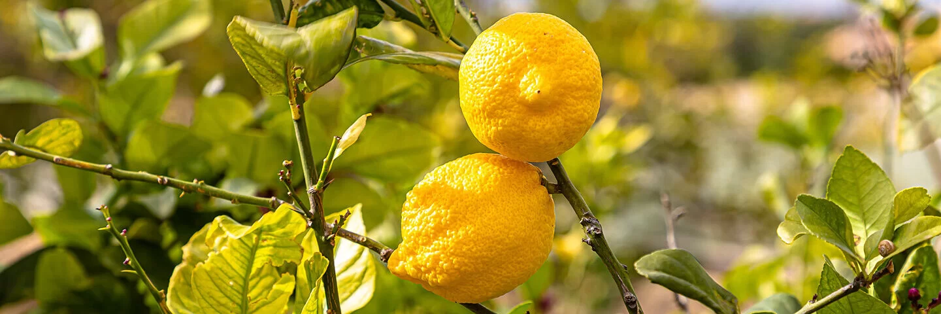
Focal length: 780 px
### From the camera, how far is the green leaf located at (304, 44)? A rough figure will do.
15 in from the camera.

